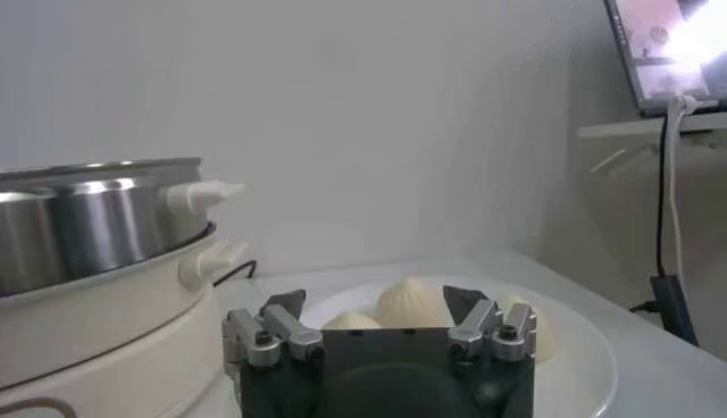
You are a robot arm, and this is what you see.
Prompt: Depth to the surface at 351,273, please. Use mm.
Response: approx. 665 millimeters

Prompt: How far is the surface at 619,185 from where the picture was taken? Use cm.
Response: approx. 78.0 centimeters

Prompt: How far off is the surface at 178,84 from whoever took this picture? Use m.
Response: approx. 0.629 meters

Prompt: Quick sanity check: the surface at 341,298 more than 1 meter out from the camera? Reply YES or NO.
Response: NO

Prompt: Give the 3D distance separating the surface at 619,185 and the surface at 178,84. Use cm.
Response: approx. 87.1 centimeters

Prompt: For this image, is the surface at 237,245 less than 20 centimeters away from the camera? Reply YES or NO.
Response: NO

